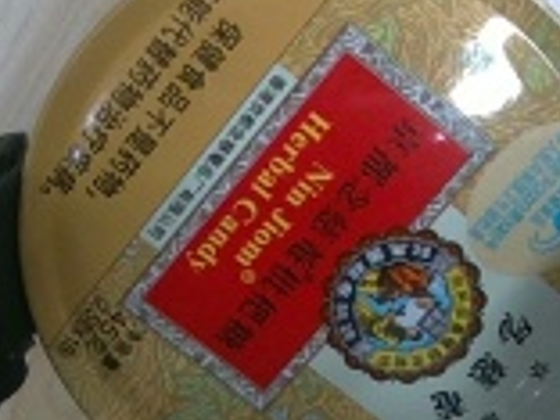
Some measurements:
How far is the spot at column 468, row 317 from me, looking through this camera? No need to be exact.
9cm.
Distance of the spot at column 87, row 256 from the lens? No need to be exact.
9cm.
Say the depth of the spot at column 134, row 299. No need to be exact.
9cm.
Does the spot at column 518, row 231 lie beyond 6cm of the camera?
Yes.
What depth does the camera see the spot at column 184, row 159 at? No need to be exact.
8cm.
distance from camera to the spot at column 77, row 306? No need to be exact.
9cm.
